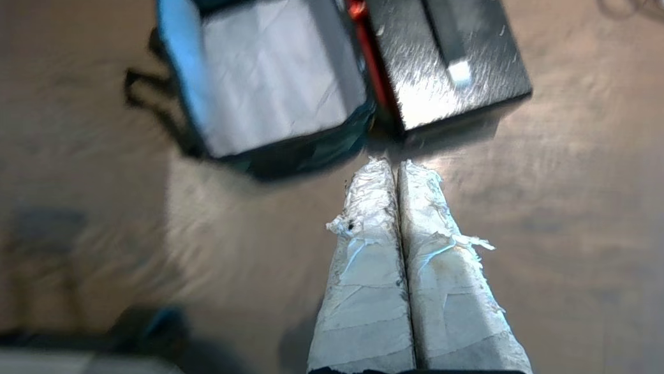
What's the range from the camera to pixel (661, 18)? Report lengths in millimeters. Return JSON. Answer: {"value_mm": 588}
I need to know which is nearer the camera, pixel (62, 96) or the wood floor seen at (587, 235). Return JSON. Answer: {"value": "wood floor seen at (587, 235)"}
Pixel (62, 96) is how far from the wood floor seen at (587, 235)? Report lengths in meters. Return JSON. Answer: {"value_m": 0.848}
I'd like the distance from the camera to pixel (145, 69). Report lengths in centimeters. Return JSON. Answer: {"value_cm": 67.8}
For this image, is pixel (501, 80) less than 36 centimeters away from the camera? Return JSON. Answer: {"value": false}
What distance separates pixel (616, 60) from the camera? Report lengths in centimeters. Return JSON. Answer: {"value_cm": 59.3}
